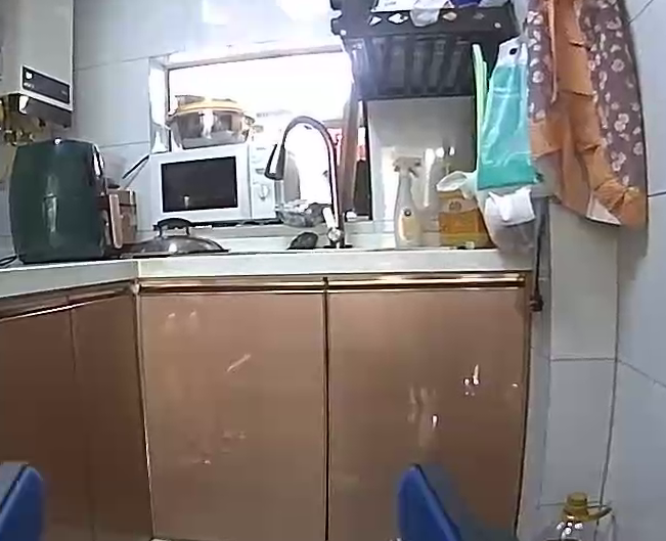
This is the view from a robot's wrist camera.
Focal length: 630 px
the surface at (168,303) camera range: 1.44 m.
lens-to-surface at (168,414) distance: 1.45 m.
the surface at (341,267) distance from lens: 1.39 m.
